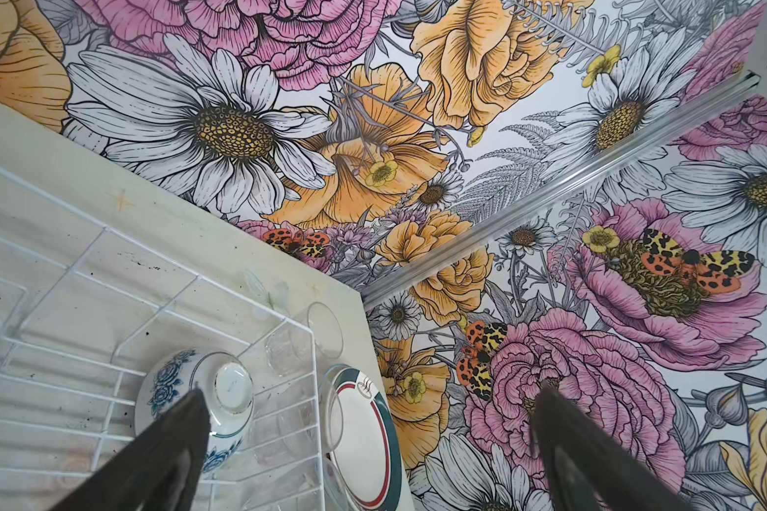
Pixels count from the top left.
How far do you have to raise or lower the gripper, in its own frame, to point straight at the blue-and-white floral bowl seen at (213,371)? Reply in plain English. Move 17 centimetres down.
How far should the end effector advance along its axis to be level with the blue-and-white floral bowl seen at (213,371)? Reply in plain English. Something like 16 centimetres.
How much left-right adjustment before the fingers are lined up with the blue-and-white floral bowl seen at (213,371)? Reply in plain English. Just about 15 centimetres to the left.
